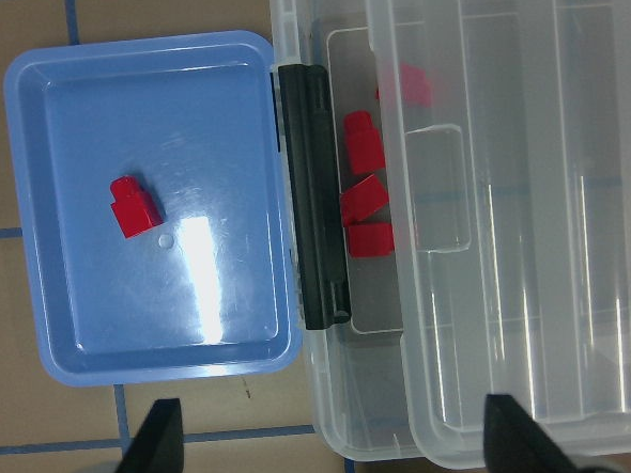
how much further does the gripper need to advance to be level with the red block at (135, 210)
(Unit: m) Round it. Use a full sentence. For the fingertips to be even with the red block at (135, 210), the arm must advance 0.33 metres.
How far apart sideways are the gripper tips and the red block at (135, 210), and in what direction? (Unit: m) Round it. Use a full sentence. The lateral offset of the red block at (135, 210) from the gripper fingertips is 0.17 metres to the left.
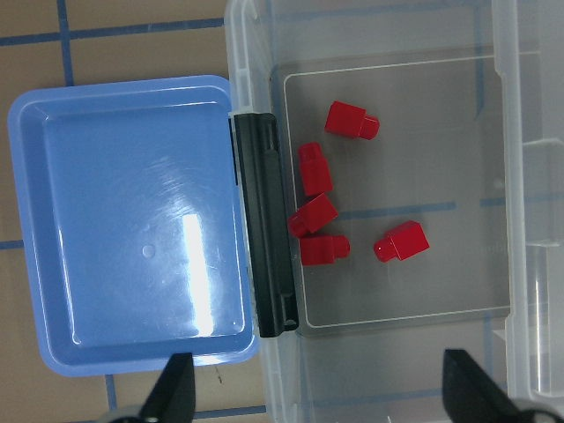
how much further does the gripper need to advance to be level with the red block at (404, 241)
(Unit: m) Round it. Use a full sentence. For the fingertips to be even with the red block at (404, 241), the arm must advance 0.31 metres.
How far apart sideways are the gripper tips and the red block at (404, 241), and in what direction? (Unit: m) Round it. Use a full sentence. The lateral offset of the red block at (404, 241) from the gripper fingertips is 0.12 metres to the right.
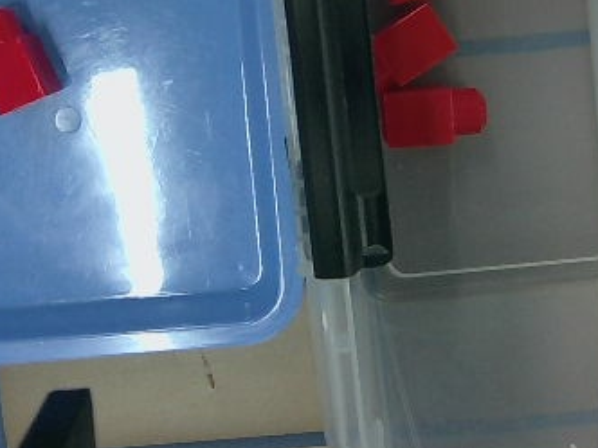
how much further does the gripper need to advance to be level with the red block at (15, 69)
(Unit: m) Round it. Use a full sentence. For the fingertips to be even with the red block at (15, 69), the arm must advance 0.31 metres.
How far apart sideways are the gripper tips and the red block at (15, 69), and in what direction? (Unit: m) Round it. Use a full sentence. The lateral offset of the red block at (15, 69) from the gripper fingertips is 0.16 metres to the left.
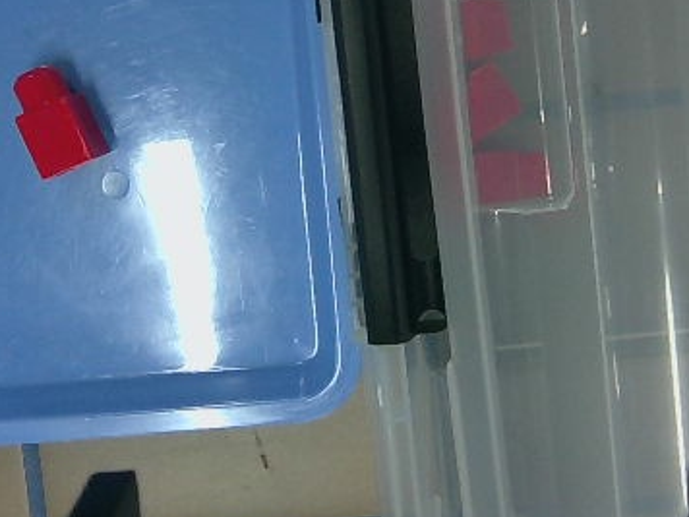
how much further does the gripper need to advance to be level with the red block at (59, 130)
(Unit: m) Round it. Use a full sentence. For the fingertips to be even with the red block at (59, 130), the arm must advance 0.33 metres.
How far apart sideways are the gripper tips and the red block at (59, 130), and in what direction? (Unit: m) Round it. Use a full sentence. The lateral offset of the red block at (59, 130) from the gripper fingertips is 0.16 metres to the left.
